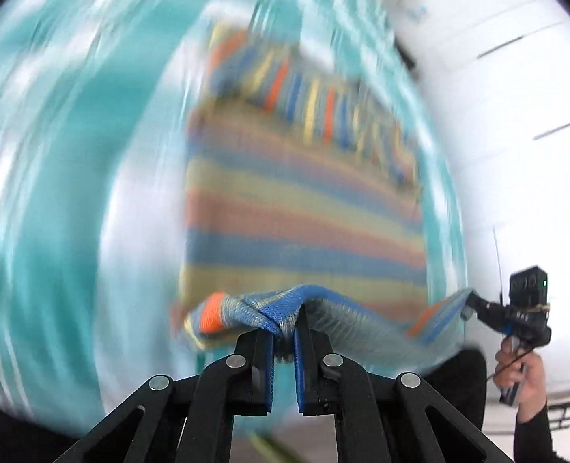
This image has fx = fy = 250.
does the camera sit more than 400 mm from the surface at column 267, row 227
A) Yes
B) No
B) No
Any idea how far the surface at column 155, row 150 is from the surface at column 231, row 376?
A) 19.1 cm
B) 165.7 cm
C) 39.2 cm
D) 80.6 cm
A) 19.1 cm
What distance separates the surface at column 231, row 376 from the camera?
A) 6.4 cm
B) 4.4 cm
A) 6.4 cm
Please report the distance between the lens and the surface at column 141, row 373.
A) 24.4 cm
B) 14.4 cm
B) 14.4 cm
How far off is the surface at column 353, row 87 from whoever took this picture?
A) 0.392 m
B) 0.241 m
A) 0.392 m
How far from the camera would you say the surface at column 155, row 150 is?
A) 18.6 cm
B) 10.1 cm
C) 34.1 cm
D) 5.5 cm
A) 18.6 cm
